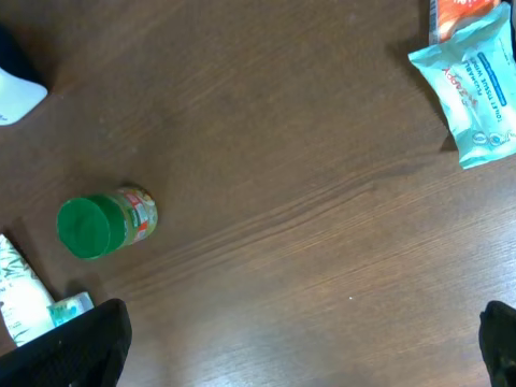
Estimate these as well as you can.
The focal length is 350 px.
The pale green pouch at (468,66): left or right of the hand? Right, judging by the image.
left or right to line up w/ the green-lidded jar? My answer: left.
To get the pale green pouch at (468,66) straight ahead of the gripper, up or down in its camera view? Up from the camera's view.
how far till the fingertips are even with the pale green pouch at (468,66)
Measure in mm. Roughly 233 mm ahead of the tips.
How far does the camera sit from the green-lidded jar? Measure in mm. It's roughly 346 mm from the lens.
